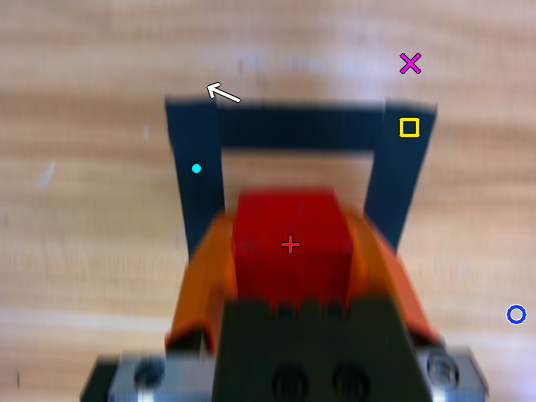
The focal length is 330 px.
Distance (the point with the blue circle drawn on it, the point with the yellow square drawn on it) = 130 millimeters
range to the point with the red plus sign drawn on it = 108 millimeters
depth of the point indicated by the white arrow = 122 millimeters
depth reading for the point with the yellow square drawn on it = 126 millimeters
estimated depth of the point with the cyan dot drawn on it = 140 millimeters
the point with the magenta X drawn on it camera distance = 114 millimeters
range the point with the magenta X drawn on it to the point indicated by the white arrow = 72 millimeters
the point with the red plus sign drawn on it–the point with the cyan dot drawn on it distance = 56 millimeters
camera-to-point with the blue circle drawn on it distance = 177 millimeters
